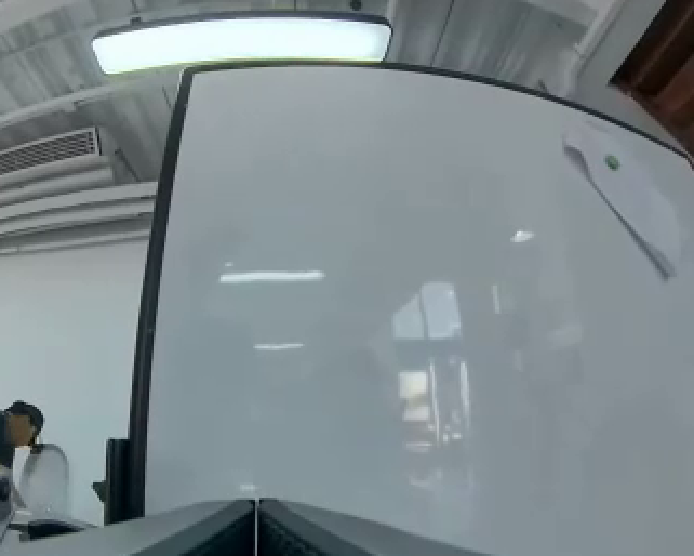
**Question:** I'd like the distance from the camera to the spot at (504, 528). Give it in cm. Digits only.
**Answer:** 28.1

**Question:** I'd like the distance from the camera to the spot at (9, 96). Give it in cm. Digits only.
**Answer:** 119.5

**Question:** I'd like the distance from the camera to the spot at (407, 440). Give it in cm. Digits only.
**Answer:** 30.0

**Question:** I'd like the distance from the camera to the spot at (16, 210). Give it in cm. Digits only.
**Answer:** 156.4

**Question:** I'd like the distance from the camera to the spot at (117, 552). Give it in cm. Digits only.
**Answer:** 4.2

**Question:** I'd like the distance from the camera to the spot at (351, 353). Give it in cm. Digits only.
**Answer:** 32.3

